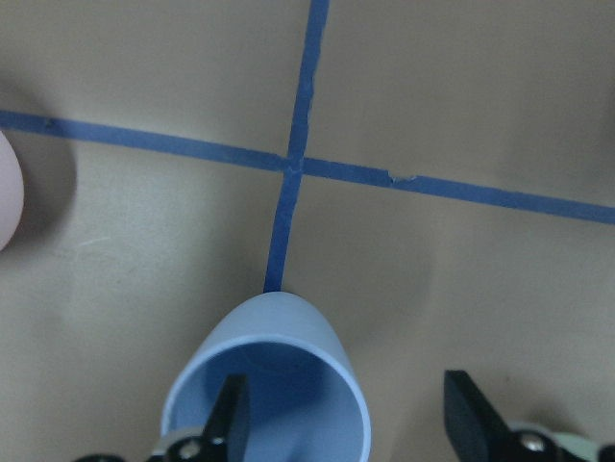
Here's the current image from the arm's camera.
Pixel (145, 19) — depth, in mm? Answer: Around 239 millimeters.
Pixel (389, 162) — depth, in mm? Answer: Around 253 millimeters.
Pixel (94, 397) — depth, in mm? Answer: Around 273 millimeters.
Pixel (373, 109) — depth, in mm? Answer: Around 249 millimeters.
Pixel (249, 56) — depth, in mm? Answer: Around 243 millimeters.
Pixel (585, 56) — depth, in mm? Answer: Around 246 millimeters.
